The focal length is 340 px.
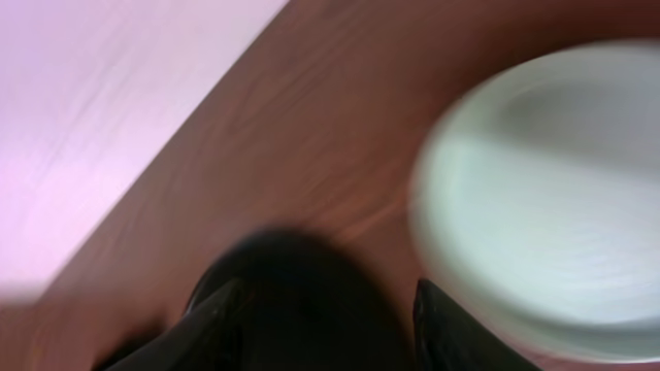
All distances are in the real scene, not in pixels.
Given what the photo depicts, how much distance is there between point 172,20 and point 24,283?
33.77 inches

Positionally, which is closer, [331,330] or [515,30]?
[515,30]

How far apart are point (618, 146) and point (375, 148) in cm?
18.3

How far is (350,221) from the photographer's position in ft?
1.10

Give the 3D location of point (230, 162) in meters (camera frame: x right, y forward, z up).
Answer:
(-0.139, 0.481, 0.031)

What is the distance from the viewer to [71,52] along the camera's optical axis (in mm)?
422

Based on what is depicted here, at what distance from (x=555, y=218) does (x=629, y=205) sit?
0.04 metres

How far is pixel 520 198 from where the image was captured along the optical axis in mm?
241

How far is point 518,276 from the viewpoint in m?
0.23

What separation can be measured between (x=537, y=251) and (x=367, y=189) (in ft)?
0.50

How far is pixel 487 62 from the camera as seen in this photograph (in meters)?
0.28

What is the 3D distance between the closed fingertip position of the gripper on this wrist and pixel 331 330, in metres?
0.25

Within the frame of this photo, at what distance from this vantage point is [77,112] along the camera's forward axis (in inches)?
19.40

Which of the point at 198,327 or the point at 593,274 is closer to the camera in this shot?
the point at 198,327

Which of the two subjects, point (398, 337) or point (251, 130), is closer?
point (398, 337)

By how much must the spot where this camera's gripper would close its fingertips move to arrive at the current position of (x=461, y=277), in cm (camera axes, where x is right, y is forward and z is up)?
(10.5, 16.5, -3.8)

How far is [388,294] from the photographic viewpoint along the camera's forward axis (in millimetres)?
294

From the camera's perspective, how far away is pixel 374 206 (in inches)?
12.63

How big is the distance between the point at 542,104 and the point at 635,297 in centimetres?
13.5

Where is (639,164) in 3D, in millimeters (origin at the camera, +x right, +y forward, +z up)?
(193, 204, 12)

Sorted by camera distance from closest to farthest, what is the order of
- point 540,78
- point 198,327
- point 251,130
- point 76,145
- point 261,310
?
point 198,327
point 540,78
point 261,310
point 251,130
point 76,145

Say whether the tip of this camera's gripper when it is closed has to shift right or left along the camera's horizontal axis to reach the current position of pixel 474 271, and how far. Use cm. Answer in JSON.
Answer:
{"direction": "right", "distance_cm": 11.3}

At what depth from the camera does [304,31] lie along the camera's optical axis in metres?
0.43

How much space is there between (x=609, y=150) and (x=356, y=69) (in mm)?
237

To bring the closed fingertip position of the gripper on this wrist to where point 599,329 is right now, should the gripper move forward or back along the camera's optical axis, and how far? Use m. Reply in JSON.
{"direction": "forward", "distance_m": 0.107}

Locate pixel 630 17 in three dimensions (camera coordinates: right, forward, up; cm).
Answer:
(20.1, 22.0, 11.1)

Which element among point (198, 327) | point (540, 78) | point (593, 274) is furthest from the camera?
point (540, 78)
